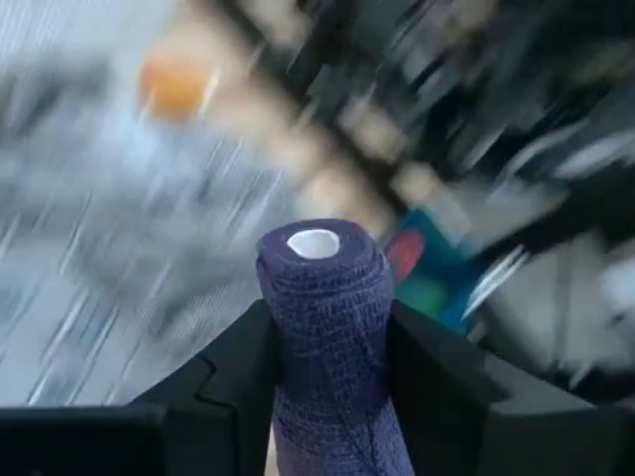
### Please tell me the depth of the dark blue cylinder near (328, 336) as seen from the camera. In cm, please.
Close to 9 cm.

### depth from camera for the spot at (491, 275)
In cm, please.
The depth is 58 cm.

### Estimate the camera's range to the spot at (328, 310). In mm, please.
Approximately 89 mm.

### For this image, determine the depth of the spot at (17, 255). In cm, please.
Approximately 29 cm.

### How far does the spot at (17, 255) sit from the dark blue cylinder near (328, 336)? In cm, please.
Best guess: 29 cm.

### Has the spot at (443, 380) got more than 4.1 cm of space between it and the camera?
yes

